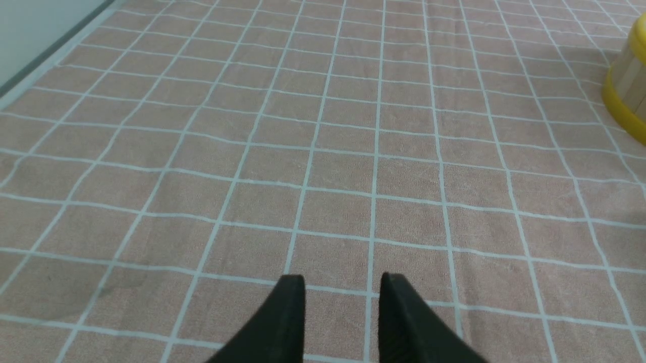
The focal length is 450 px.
Input: Need depth of pixel x=413, y=127 from the camera. Use centimetres. Just the number.
Output: 37.3
Input: Is pixel x=133, y=34 more distant from the camera than 31 cm?
Output: Yes.
Input: Is it pixel x=516, y=164 or pixel x=589, y=265 that's farther from the camera?
Output: pixel x=516, y=164
Input: Which is at a greater distance from the camera, pixel x=41, y=170 or pixel x=3, y=257?
Output: pixel x=41, y=170
Input: What's the range from the camera to pixel x=217, y=270? Use centimetres. Just the number.
Output: 25.9
